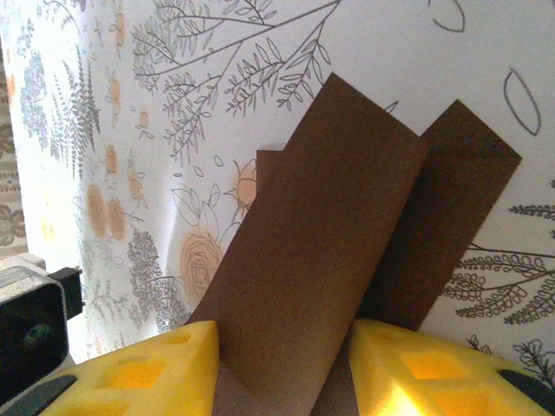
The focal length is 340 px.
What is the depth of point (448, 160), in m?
0.07
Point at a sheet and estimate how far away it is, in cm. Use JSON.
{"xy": [329, 251], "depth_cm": 8.1}
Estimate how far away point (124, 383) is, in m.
0.07
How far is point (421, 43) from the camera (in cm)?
7.5
